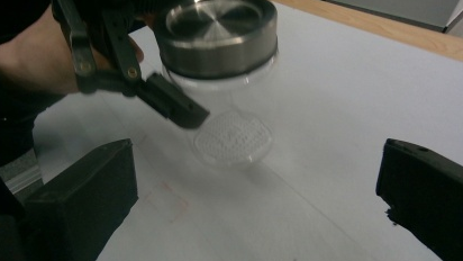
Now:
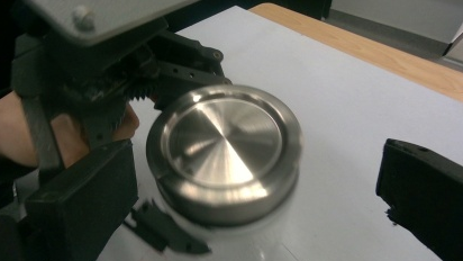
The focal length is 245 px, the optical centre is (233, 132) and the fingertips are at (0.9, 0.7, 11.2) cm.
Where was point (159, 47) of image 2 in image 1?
out of view
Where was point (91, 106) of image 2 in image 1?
[109, 3]
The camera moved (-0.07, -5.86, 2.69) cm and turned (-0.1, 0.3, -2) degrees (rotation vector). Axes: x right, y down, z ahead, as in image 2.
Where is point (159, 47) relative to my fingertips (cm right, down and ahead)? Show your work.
Match in image 1: out of view, so can't triangulate
Depth by eye ≈ 16.0 cm
Right of the camera = (x - centre x) × depth / focal length = (159 - 233) × 16.0 / 245 = -4.8 cm
Down from the camera = (y - centre y) × depth / focal length = (47 - 132) × 16.0 / 245 = -5.6 cm
Offset = (right, down, depth) - fingertips = (-4.8, -5.6, 16.0) - (0.9, 0.7, 11.2) = (-5.7, -6.3, 4.8) cm
Between the fingers? no
